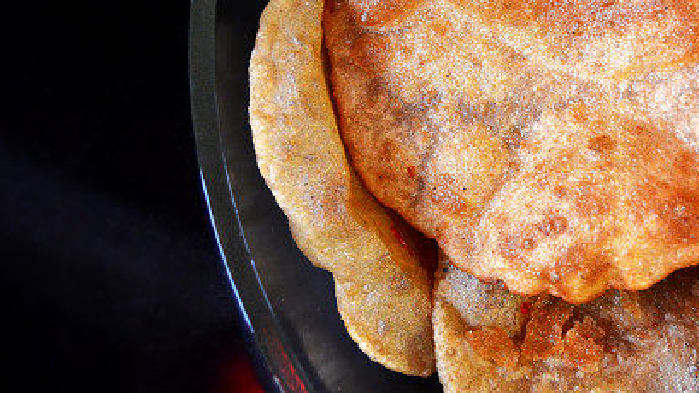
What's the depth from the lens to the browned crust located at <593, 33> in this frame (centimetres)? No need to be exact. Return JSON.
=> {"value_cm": 31}
